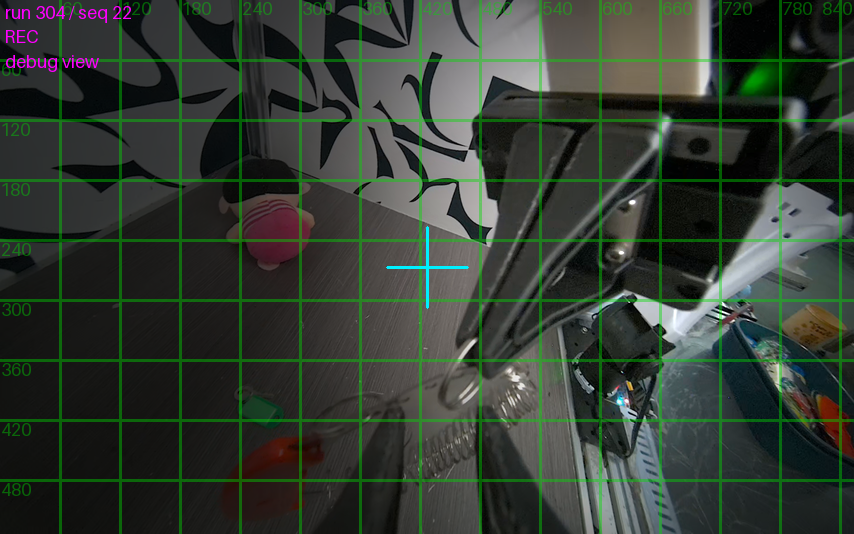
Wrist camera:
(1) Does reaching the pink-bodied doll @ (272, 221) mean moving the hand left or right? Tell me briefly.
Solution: Left for the pink-bodied doll @ (272, 221).
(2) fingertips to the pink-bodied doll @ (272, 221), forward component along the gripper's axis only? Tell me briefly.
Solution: The pink-bodied doll @ (272, 221): 36.1 cm.
